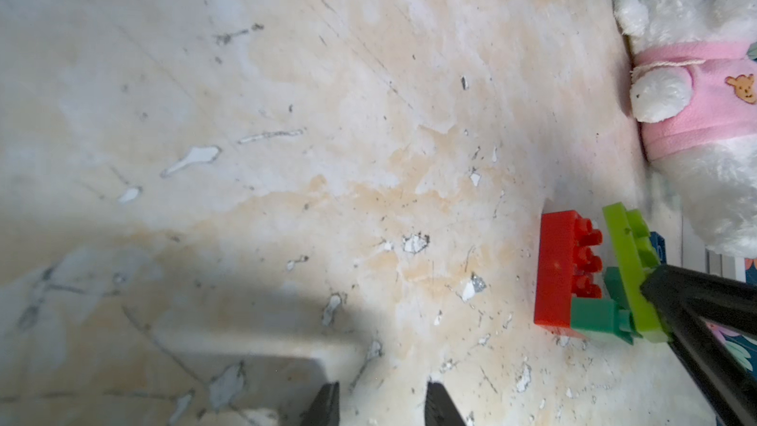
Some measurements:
Work out how far the gripper fingertips are from the red lego brick.
(a) 0.222 m
(b) 0.594 m
(c) 0.363 m
(d) 0.136 m
d
